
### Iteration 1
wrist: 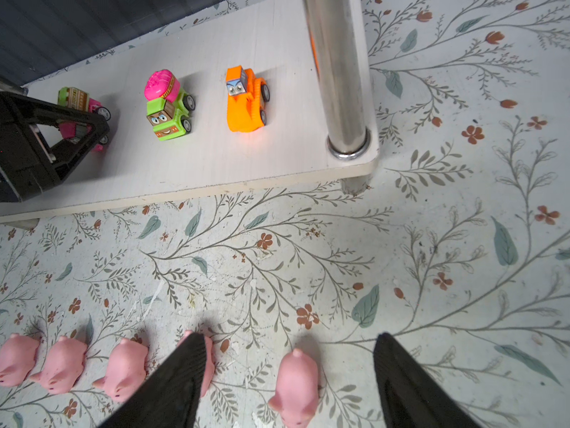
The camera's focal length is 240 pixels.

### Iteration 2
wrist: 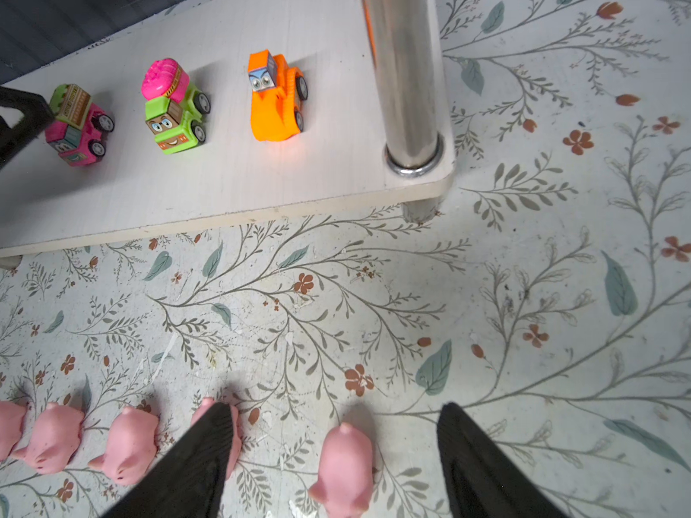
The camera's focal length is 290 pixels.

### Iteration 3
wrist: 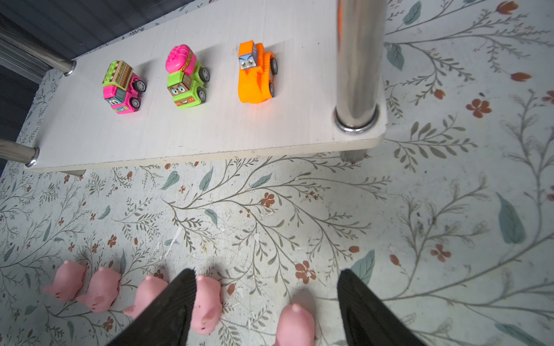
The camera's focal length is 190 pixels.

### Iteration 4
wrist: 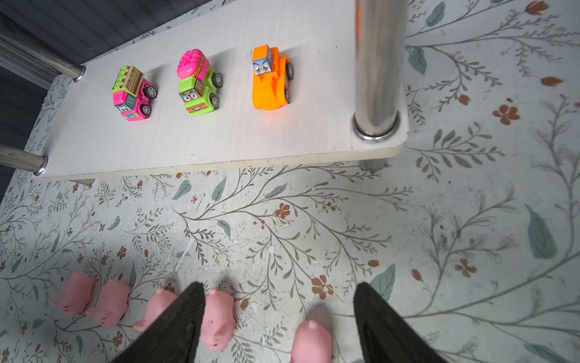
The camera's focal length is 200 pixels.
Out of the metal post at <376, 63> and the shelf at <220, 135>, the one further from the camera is the shelf.
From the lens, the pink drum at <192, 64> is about 18cm away.
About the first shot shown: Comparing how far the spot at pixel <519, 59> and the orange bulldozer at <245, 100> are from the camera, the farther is the spot at pixel <519, 59>.
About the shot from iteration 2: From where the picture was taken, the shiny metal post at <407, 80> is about 10cm away.
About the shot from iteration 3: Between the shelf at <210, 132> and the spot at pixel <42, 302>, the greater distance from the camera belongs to the spot at pixel <42, 302>.
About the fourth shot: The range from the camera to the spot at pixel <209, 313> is 19cm.
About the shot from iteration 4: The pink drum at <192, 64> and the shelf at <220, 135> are 6cm apart.
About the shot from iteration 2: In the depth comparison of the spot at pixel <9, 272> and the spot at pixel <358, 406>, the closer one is the spot at pixel <358, 406>.
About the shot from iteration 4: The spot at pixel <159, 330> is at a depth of 7cm.
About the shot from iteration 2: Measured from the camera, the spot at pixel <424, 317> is 19cm away.
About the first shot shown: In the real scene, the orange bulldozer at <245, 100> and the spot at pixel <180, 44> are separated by 16cm, point to point.
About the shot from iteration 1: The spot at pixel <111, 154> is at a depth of 25cm.
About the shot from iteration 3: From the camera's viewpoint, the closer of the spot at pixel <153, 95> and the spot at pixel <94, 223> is the spot at pixel <153, 95>.
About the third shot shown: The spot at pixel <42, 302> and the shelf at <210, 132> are 38cm apart.
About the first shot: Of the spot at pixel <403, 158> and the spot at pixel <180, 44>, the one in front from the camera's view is the spot at pixel <403, 158>.
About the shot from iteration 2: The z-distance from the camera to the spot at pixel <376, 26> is 9cm.
